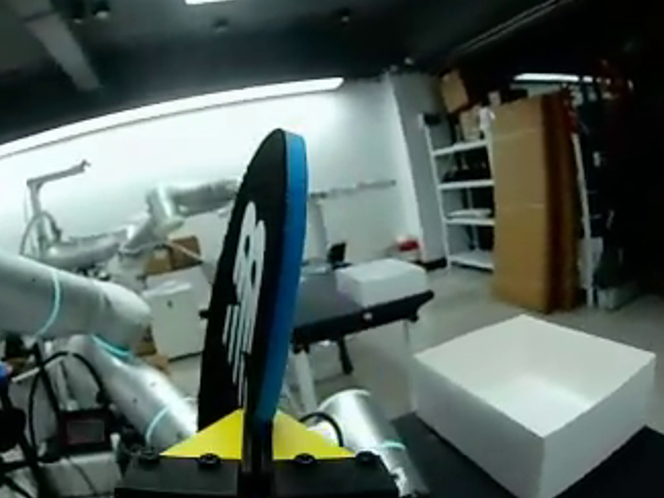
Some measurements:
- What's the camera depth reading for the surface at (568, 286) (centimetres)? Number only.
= 323
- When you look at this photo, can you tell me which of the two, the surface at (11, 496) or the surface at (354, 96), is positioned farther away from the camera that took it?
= surface at (354, 96)
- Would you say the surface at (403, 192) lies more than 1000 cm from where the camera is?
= no
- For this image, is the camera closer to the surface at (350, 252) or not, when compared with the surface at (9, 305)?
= no
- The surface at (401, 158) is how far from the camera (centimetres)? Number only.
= 521
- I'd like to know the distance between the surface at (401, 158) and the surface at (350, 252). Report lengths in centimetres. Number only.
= 132
